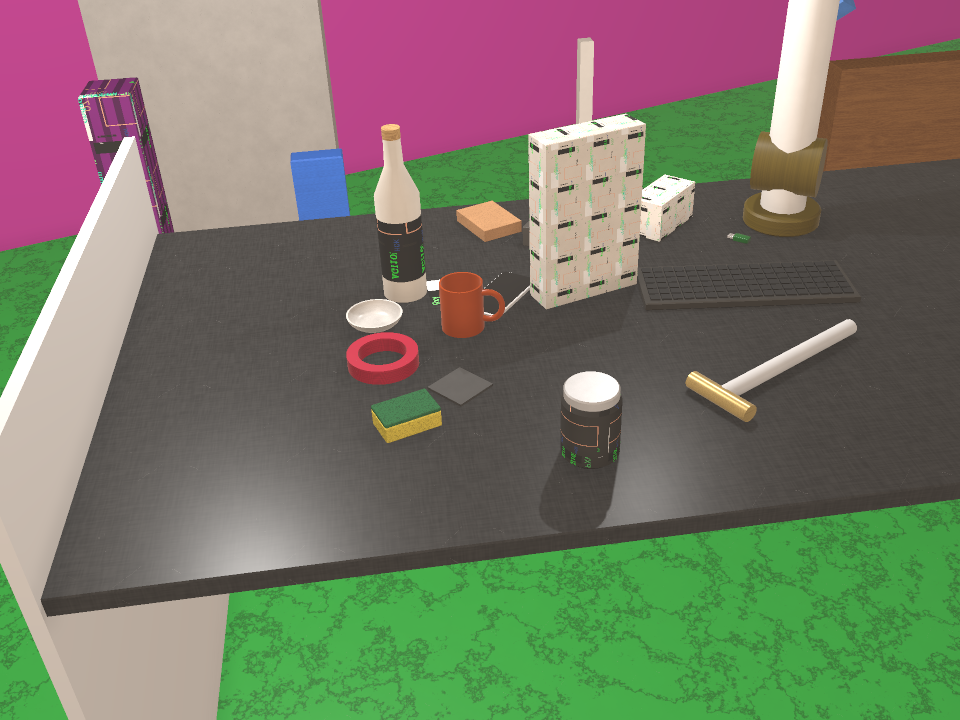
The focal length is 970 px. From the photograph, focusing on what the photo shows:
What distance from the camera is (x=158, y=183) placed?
2.964 meters

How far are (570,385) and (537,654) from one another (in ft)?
3.427

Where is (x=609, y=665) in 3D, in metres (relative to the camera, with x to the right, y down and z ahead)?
(0.278, 0.656, 2.076)

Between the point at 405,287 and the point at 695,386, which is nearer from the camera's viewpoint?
the point at 695,386

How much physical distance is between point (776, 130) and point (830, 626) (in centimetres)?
110.2

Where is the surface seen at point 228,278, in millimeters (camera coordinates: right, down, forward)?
(-462, -150, 1775)

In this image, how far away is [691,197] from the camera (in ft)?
6.181

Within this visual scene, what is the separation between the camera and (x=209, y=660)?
6.549 feet

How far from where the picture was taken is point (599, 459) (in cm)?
127.2

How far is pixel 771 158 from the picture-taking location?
5.832ft

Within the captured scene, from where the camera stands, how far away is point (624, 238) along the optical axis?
1.635m

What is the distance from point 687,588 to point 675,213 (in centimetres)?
91.2

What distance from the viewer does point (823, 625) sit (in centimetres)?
214.3

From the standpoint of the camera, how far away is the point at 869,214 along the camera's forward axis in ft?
6.214

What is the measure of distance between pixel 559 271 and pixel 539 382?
0.784ft

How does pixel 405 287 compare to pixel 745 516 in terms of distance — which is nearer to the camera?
pixel 745 516

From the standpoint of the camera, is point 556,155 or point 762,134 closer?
point 556,155
